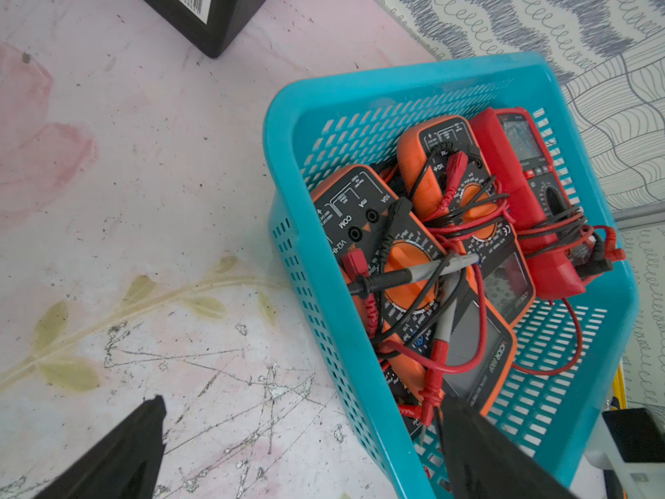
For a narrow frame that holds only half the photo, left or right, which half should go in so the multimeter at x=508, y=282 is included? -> right
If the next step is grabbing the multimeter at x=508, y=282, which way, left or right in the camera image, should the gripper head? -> right
